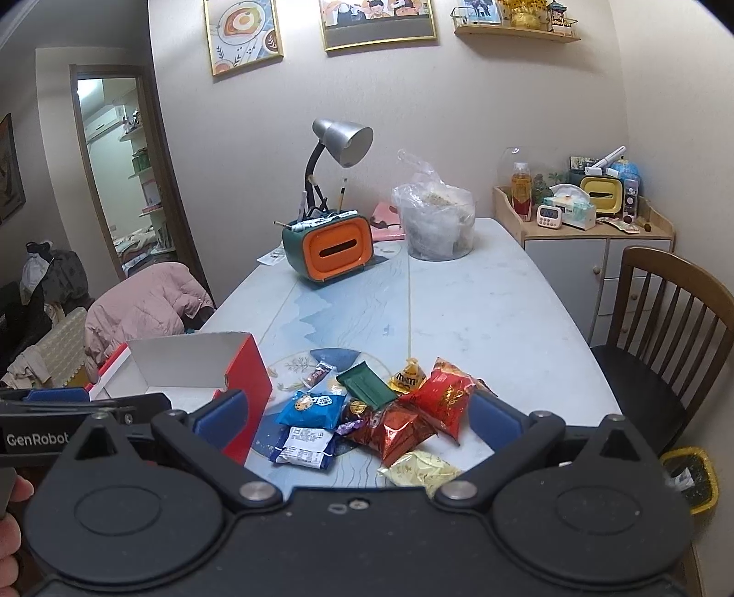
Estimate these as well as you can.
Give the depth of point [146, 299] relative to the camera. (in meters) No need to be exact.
~1.08 meters
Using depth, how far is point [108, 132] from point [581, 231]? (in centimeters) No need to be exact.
~496 centimeters
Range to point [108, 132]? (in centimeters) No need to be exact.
~305 centimeters
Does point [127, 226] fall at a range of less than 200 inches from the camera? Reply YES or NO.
YES
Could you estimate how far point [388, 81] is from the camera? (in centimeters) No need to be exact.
~98 centimeters
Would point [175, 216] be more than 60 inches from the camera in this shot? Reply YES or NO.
YES
